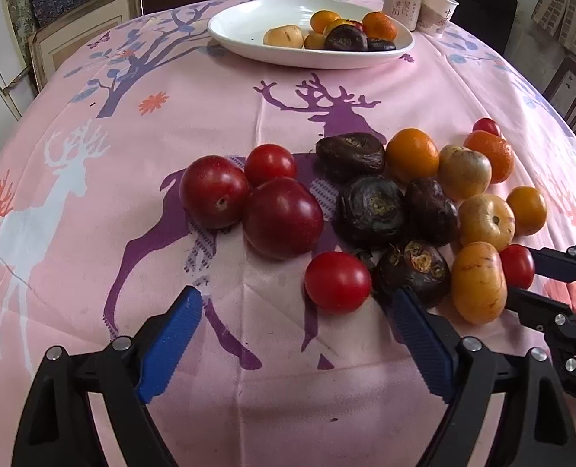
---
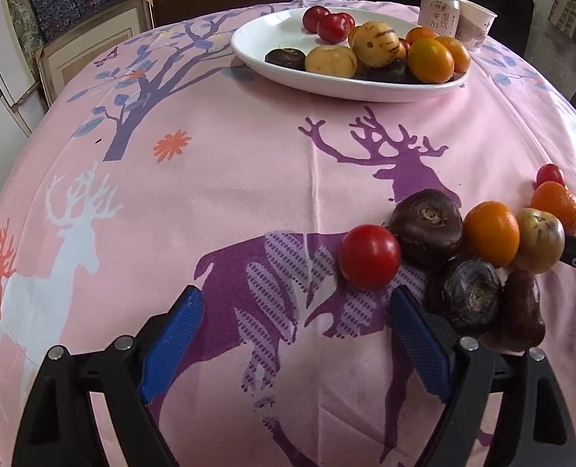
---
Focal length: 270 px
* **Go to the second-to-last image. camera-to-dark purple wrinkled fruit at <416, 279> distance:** 0.116 m
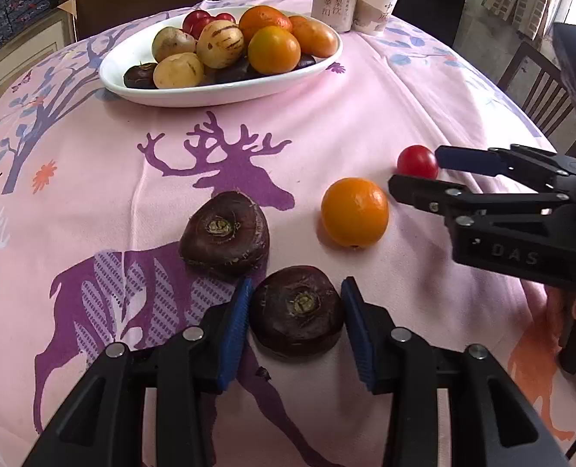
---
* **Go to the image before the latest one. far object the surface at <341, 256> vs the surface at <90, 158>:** the surface at <90, 158>
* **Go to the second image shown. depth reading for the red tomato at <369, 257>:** 0.109 m
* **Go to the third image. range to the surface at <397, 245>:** 0.146 m
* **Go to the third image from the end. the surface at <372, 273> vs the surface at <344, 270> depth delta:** 0.022 m
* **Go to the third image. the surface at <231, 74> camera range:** 0.173 m
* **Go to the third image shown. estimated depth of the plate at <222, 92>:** 0.159 m
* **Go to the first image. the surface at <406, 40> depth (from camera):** 0.235 m
